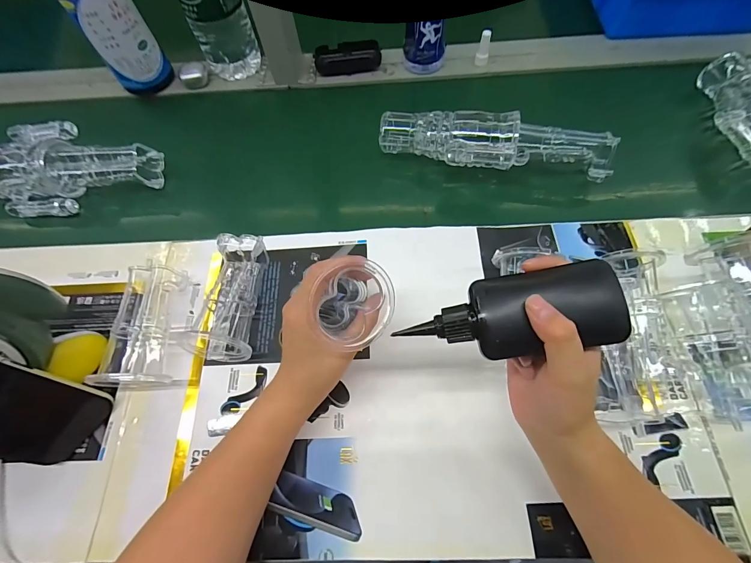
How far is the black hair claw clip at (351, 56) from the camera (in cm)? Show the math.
Endpoints: (314, 63), (381, 54)
Physical span ≈ 11.5 cm
Apparent span = √((381 - 314)² + (63 - 54)²) = 68 px
Focal length ≈ 340 px
Depth = focal length × physical span / apparent span = 340 × 11.5 / 68 = 57.5 cm
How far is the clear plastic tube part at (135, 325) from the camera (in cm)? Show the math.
Endpoints: (158, 265), (130, 386)
Physical span ≈ 13.6 cm
Apparent span = √((158 - 130)² + (386 - 265)²) = 124 px
Depth = focal length × physical span / apparent span = 340 × 13.6 / 124 = 37.3 cm
